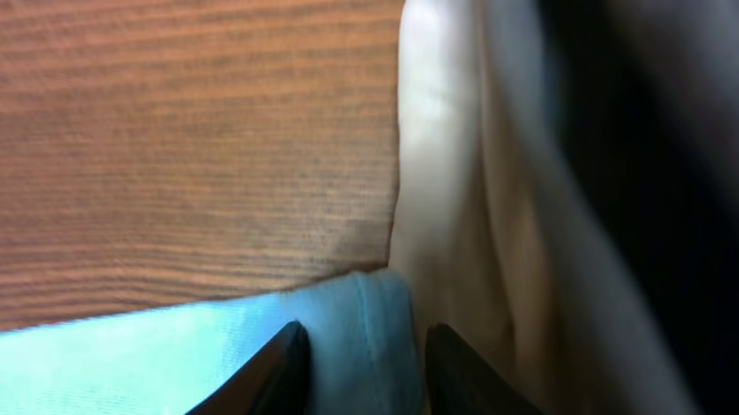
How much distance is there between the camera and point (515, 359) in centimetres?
10.1

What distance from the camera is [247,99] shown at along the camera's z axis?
0.446ft

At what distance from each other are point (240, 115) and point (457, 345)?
10.5cm

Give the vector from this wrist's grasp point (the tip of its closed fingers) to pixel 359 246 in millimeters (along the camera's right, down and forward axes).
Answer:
(-2, -22, 27)

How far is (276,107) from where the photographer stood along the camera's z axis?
13.4cm

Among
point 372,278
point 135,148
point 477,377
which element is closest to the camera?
point 477,377

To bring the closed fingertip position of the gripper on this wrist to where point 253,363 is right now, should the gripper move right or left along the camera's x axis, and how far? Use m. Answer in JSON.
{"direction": "left", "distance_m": 0.021}

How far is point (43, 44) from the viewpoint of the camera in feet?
0.474

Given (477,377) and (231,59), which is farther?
(231,59)

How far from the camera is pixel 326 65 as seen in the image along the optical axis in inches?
5.42

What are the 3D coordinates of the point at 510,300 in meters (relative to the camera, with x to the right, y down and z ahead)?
(0.040, 0.026, 0.104)

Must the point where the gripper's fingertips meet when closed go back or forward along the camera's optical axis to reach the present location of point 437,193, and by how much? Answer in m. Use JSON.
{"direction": "forward", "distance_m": 0.022}

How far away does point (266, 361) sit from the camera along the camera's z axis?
0.230 ft

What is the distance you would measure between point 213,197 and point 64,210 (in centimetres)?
5.3

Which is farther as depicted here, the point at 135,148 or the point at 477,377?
the point at 135,148

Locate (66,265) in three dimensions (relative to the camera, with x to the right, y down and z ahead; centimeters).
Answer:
(-10.1, 2.0, 12.4)

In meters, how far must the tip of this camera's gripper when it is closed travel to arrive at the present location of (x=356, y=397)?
0.019

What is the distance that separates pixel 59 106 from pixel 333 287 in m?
0.123

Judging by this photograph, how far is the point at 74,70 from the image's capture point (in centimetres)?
14.1

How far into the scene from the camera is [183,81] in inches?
5.45

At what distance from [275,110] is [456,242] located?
7.8cm

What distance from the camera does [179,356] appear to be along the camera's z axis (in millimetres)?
113

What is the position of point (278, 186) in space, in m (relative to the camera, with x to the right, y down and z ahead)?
(-0.030, -0.007, 0.128)

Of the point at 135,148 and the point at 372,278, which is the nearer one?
the point at 372,278

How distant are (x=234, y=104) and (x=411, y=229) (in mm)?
78

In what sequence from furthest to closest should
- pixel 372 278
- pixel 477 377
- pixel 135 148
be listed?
pixel 135 148 → pixel 372 278 → pixel 477 377

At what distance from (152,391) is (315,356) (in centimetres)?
5.2
